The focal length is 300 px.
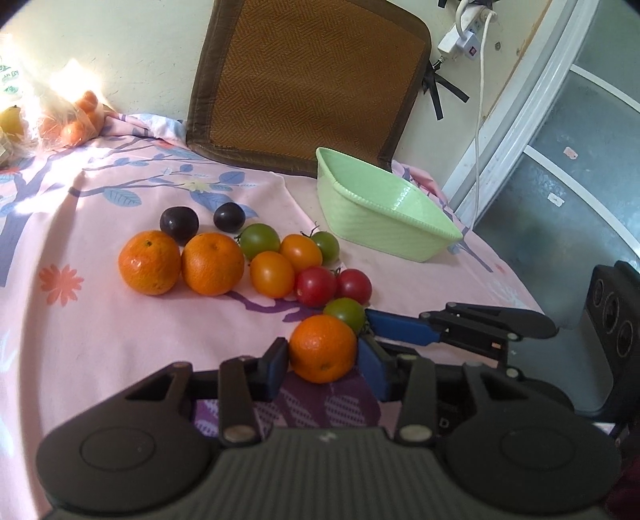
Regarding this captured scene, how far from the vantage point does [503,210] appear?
24.39 inches

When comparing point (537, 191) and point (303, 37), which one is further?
point (537, 191)

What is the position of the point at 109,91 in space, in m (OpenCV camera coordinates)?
(-0.305, -0.257, 0.271)

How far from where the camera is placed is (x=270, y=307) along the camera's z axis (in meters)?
0.192

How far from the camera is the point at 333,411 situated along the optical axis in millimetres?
154

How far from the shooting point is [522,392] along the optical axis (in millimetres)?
71

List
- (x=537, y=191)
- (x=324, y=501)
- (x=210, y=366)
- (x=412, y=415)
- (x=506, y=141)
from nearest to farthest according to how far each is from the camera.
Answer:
1. (x=324, y=501)
2. (x=412, y=415)
3. (x=210, y=366)
4. (x=537, y=191)
5. (x=506, y=141)

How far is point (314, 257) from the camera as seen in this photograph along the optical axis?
0.216 meters

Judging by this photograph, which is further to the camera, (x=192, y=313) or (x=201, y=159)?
(x=201, y=159)

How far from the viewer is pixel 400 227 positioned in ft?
0.937

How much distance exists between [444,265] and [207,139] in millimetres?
374

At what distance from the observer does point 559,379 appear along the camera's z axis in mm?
116

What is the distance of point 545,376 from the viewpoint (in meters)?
0.124

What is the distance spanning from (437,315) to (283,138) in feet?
1.242

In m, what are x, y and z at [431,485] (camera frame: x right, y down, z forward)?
(0.019, 0.039, 0.042)

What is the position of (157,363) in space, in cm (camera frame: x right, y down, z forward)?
(-8.5, 4.4, 12.7)

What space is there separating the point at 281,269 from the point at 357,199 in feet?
0.359

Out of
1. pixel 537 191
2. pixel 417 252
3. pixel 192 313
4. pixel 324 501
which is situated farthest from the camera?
pixel 537 191

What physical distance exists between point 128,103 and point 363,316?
425 mm

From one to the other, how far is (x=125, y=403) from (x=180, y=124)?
0.398 metres

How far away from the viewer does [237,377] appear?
88 mm

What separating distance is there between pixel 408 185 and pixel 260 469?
1.428 feet

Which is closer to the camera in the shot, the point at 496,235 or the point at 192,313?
the point at 192,313
